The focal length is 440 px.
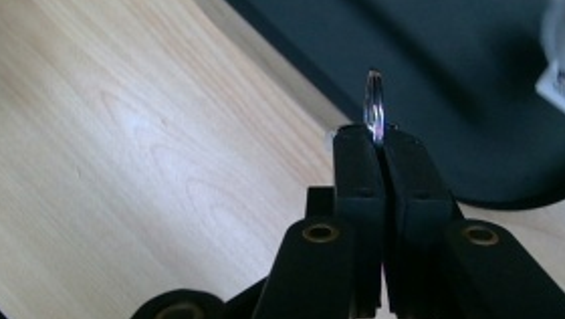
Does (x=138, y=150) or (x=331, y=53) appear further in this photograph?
(x=138, y=150)

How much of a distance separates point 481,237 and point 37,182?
0.921 feet

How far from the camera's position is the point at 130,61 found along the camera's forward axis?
275mm

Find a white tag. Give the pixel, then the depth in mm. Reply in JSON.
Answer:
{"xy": [559, 89], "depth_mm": 227}

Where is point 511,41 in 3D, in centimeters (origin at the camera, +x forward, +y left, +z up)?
(23.2, -13.0, 6.7)

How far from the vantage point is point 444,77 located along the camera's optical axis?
240mm

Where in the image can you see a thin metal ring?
[374,108]

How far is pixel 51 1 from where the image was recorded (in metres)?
0.285

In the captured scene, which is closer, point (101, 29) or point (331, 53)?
point (331, 53)

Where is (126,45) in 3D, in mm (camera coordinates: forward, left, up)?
(276, 93, 69)

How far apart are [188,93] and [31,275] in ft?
0.477

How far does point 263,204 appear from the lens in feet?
0.851

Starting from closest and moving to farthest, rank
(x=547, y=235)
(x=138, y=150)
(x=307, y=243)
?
1. (x=307, y=243)
2. (x=547, y=235)
3. (x=138, y=150)

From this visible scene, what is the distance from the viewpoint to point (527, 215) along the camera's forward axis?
23.1 centimetres

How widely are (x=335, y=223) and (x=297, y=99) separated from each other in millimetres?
187

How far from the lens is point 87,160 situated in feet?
0.918

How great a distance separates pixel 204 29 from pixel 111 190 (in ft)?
0.365

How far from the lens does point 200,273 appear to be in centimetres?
26.6

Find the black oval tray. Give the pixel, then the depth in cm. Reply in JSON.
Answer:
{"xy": [477, 37], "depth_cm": 23.6}

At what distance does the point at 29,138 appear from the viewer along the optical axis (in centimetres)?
28.7
